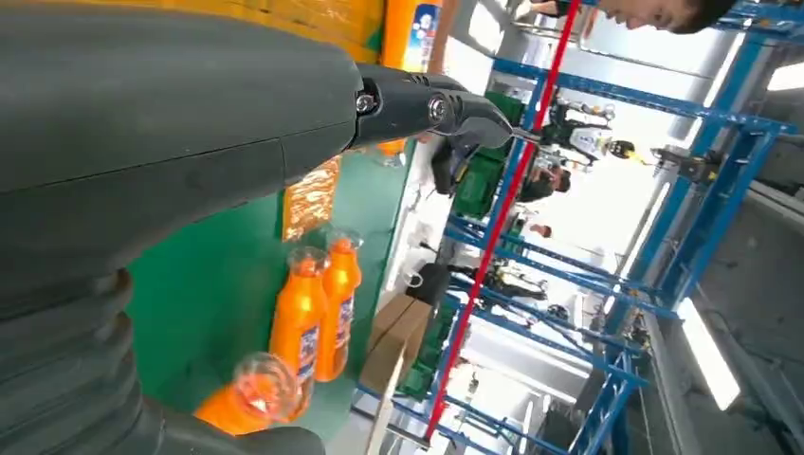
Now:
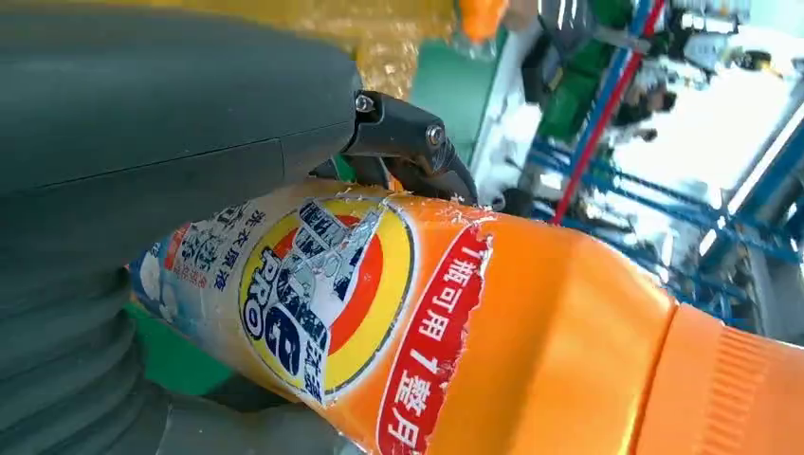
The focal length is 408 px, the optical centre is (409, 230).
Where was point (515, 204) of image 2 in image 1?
[433, 280]
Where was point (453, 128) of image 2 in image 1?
[373, 219]
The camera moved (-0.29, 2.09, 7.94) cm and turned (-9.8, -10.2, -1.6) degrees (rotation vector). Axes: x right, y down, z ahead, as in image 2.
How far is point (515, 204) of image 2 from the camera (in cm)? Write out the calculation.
In image 1: (433, 280)
Lens distortion: small
Corrected for the turn = (433, 280) rotated by (9.8, 10.2, 1.6) degrees = (507, 212)
Parallax in x = 507 − 515 = -8 px, too small to triangulate
Depth by eye ≈ 113.6 cm
